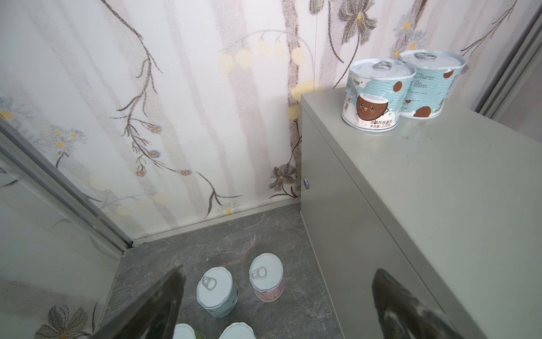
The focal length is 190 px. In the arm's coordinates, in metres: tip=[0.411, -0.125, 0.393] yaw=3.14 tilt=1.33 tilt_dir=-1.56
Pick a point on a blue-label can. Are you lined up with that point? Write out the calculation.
Blue-label can: at (379, 78)
Spot straight below the gripper: (279, 302)
Gap right in the image ~ 0.116 m
Gap up in the image ~ 0.177 m
Image right, in the arm's axes = (cos(yaw), sin(yaw)) = (cos(3.14), sin(3.14)) = (-1.000, 0.002)
Image up, in the arm's axes = (-sin(yaw), cos(yaw)) = (-0.002, -1.000)
Move = gap right * image right + gap up * image up = 0.116 * (-1.000, 0.002) + 0.177 * (-0.002, -1.000) = (-0.116, -0.177) m
Target = tip + move = (0.411, -0.125) + (-0.116, -0.177) = (0.295, -0.302) m
Distance to move = sqrt((-0.116)**2 + (-0.177)**2) = 0.212 m
Lined up (within 0.02 m)? 0.212 >= 0.02, so no
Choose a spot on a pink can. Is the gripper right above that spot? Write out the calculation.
Pink can: at (266, 272)
Spot straight below the gripper: (279, 302)
Gap right in the image ~ -0.039 m
Gap up in the image ~ 0.136 m
Image right, in the arm's axes = (cos(yaw), sin(yaw)) = (cos(3.14), sin(3.14)) = (-1.000, 0.002)
Image up, in the arm's axes = (-sin(yaw), cos(yaw)) = (-0.002, -1.000)
Move = gap right * image right + gap up * image up = -0.039 * (-1.000, 0.002) + 0.136 * (-0.002, -1.000) = (0.039, -0.136) m
Target = tip + move = (0.411, -0.125) + (0.039, -0.136) = (0.450, -0.261) m
Distance to move = sqrt(0.039**2 + (-0.136)**2) = 0.141 m
Lined up (within 0.02 m)? 0.141 >= 0.02, so no
